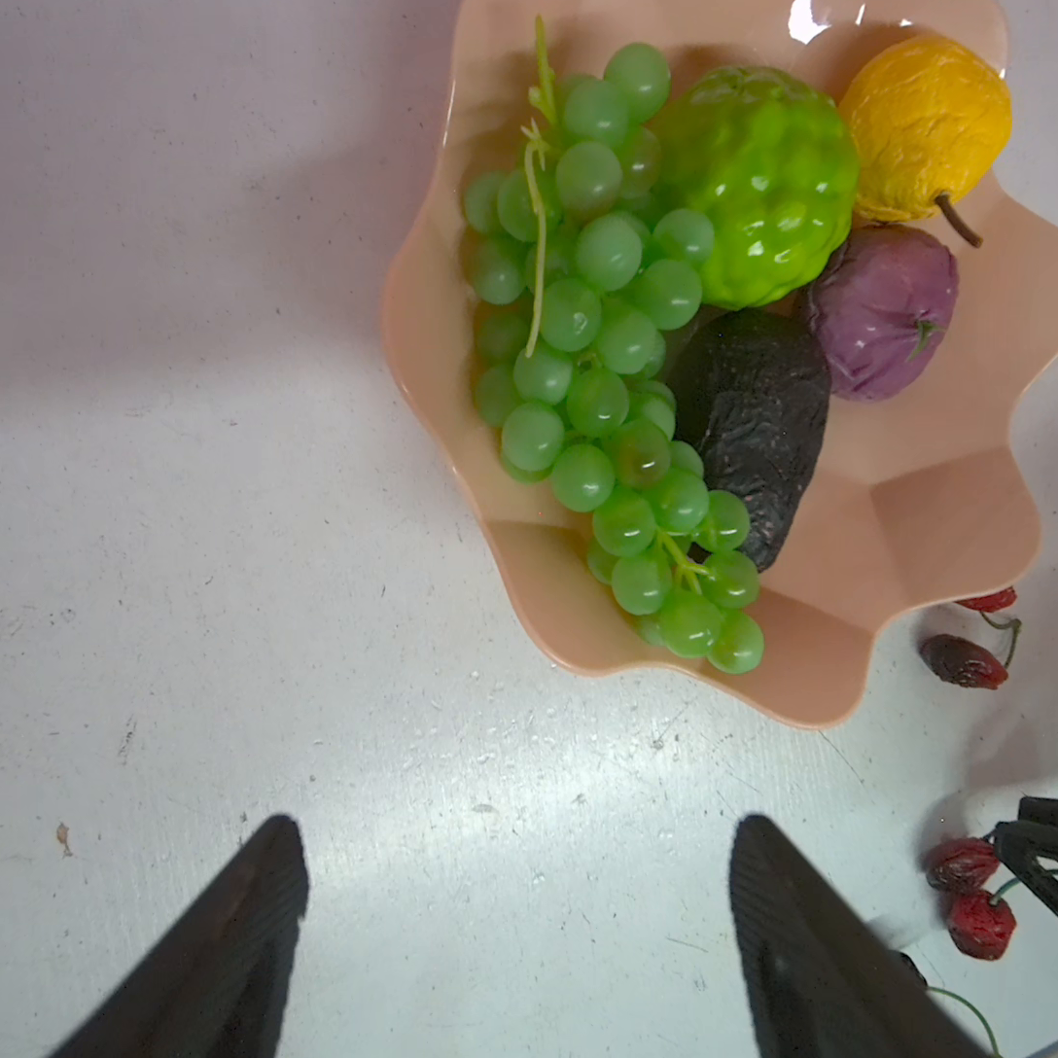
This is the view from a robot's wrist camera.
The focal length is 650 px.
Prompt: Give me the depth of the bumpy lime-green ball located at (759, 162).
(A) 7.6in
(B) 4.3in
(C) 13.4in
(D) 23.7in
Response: (A)

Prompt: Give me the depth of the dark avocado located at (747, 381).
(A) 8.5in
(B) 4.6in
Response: (A)

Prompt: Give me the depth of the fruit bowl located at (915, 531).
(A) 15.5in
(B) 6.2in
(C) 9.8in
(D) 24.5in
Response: (C)

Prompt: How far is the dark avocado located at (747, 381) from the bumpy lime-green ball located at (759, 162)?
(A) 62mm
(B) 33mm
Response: (A)

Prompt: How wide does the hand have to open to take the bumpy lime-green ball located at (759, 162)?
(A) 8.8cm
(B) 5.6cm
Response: (B)

